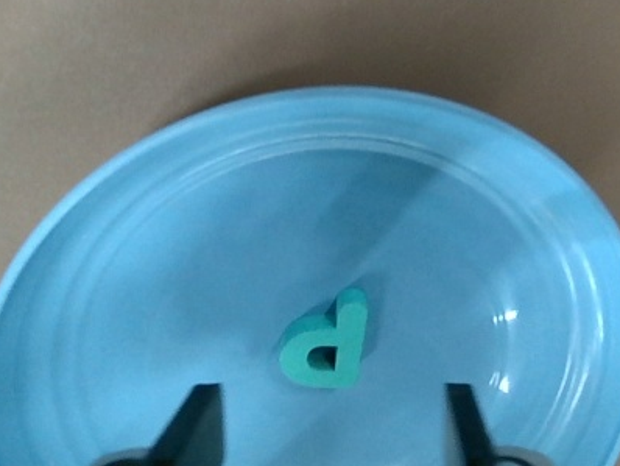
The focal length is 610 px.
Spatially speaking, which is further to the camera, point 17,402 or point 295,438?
point 295,438

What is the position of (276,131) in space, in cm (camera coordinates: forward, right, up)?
(15.8, -0.9, 2.7)

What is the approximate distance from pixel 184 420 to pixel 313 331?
0.055 meters

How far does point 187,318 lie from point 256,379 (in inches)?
1.19

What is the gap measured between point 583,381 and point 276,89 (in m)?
0.139

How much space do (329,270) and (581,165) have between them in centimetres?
8.8

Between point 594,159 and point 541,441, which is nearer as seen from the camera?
point 594,159

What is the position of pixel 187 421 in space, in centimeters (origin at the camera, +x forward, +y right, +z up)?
(14.4, -2.7, -4.2)

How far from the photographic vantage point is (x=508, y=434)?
0.699 feet

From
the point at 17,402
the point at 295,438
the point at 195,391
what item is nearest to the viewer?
the point at 195,391

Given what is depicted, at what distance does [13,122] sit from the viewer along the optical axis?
17.1cm

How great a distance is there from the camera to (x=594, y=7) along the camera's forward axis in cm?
16.7

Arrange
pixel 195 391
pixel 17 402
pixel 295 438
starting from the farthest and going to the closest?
pixel 295 438 → pixel 17 402 → pixel 195 391

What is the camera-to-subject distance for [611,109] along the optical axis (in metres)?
0.180

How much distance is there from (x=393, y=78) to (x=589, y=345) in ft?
0.355

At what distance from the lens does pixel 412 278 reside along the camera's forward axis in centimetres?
18.9

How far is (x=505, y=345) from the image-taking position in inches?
7.86

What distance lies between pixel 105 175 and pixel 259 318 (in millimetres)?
66

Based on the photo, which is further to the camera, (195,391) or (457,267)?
(457,267)

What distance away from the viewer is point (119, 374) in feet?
0.634

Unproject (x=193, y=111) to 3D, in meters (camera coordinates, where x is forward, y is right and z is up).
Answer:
(0.173, -0.033, 0.035)

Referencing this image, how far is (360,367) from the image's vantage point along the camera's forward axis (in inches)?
7.93

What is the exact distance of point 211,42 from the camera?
165 mm
